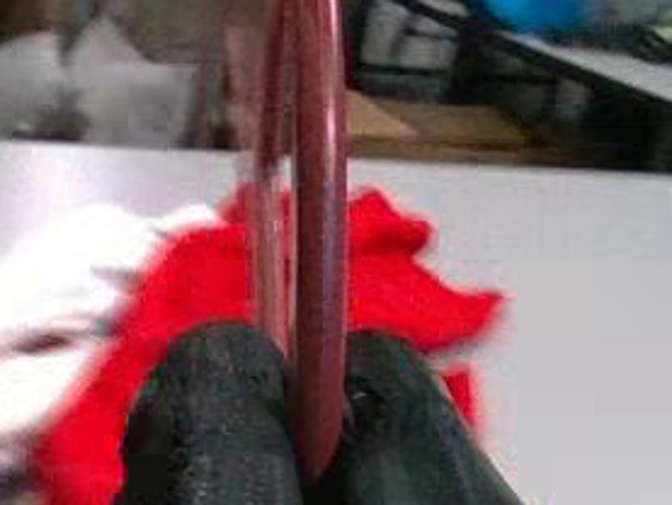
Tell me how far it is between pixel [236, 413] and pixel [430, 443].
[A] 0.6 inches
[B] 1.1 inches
A
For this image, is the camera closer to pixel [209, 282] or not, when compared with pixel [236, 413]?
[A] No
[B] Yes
A
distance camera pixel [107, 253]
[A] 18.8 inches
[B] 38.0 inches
A
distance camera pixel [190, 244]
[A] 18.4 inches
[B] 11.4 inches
A
